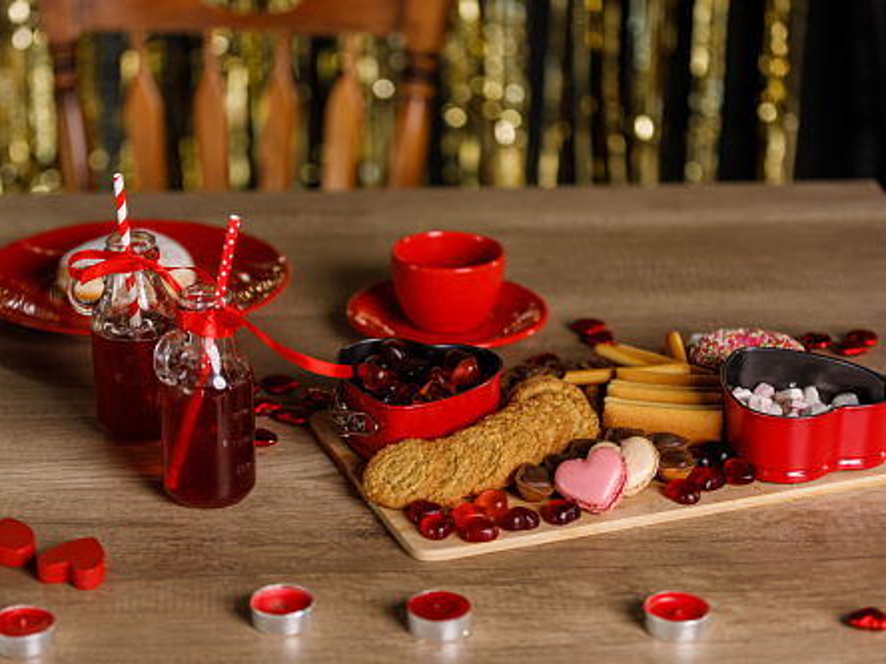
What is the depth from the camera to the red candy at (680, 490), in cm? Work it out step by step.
Edge pixels: (663, 491), (701, 491)
Physical span across the line of sight ≈ 2.7 cm
Apparent span = 701 - 663 = 38 px
Focal length ≈ 2400 px
Distance = focal length · physical span / apparent span = 2400 · 2.7 / 38 = 170.5 cm
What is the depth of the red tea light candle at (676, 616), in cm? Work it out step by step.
Edge pixels: (643, 614), (709, 614)
Physical span across the line of sight ≈ 4.3 cm
Apparent span = 709 - 643 = 66 px
Distance = focal length · physical span / apparent span = 2400 · 4.3 / 66 = 156.4 cm
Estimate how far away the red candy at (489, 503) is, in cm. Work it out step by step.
Edge pixels: (480, 493), (506, 512)
Physical span across the line of sight ≈ 2.2 cm
Apparent span = √((506 - 480)² + (512 - 493)²) = 32 px
Distance = focal length · physical span / apparent span = 2400 · 2.2 / 32 = 165.0 cm
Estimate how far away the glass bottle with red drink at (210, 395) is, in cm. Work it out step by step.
Edge pixels: (196, 284), (214, 507)
Physical span across the line of sight ≈ 15.5 cm
Apparent span = √((214 - 196)² + (507 - 284)²) = 224 px
Distance = focal length · physical span / apparent span = 2400 · 15.5 / 224 = 166.1 cm
